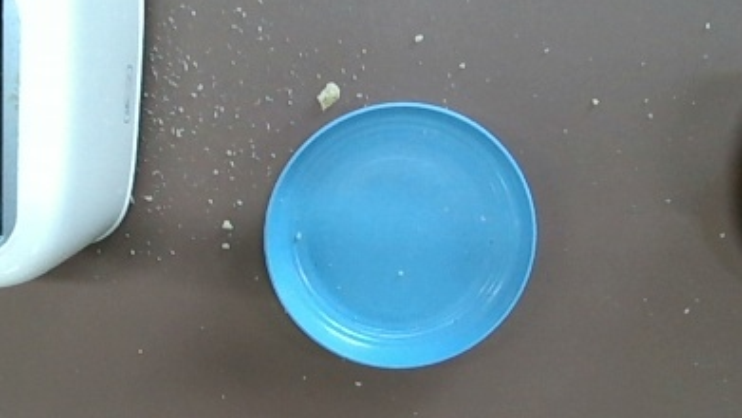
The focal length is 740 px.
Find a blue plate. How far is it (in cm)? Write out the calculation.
Pixel: (401, 227)
Edges: (266, 235), (536, 235)
Apparent span = 536 - 266 = 270 px
Actual span: about 19.6 cm
Distance = focal length * actual span / apparent span = 740 * 19.6 / 270 = 53.7 cm
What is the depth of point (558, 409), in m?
0.595
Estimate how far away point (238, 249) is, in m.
0.561
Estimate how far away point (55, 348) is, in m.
0.583
